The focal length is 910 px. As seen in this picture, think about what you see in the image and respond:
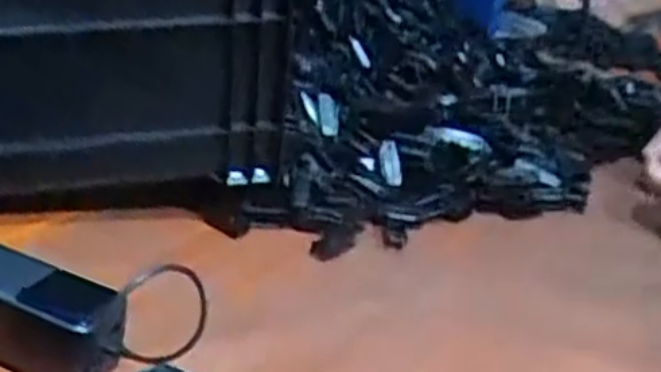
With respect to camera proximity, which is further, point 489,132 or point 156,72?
point 489,132

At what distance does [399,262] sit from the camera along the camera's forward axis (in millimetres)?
814

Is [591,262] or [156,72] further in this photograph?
[591,262]

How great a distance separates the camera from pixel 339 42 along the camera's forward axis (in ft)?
4.118

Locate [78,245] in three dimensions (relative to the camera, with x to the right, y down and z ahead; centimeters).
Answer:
(-20.8, 5.0, 73.8)

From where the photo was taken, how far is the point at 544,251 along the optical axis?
2.939ft

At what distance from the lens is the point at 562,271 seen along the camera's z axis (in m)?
0.876

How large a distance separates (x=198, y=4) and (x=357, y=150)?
21.3cm

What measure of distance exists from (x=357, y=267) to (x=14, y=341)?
0.303m

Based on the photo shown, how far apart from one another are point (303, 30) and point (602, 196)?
1.450 ft

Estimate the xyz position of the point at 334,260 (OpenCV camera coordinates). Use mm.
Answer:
(3, 63, 776)

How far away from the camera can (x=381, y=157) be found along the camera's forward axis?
91.8 centimetres

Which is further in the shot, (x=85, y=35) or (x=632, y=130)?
(x=632, y=130)

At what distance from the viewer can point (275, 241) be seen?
78.0 cm

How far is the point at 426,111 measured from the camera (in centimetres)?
111.6

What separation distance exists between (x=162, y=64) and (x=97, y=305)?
0.222 meters

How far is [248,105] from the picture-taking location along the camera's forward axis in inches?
29.77

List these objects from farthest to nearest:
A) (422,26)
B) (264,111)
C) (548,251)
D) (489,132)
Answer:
(422,26)
(489,132)
(548,251)
(264,111)

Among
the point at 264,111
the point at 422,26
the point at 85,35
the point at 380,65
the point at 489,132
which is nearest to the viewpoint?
the point at 85,35

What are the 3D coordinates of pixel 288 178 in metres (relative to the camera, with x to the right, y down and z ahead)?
(-0.039, -0.007, 0.848)

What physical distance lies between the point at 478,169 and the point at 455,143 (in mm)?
35

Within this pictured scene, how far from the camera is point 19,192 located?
72.8cm
